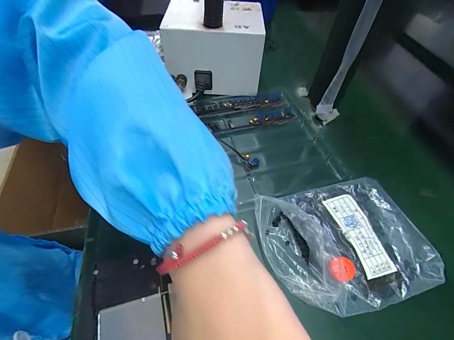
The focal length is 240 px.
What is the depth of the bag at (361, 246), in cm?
26.2
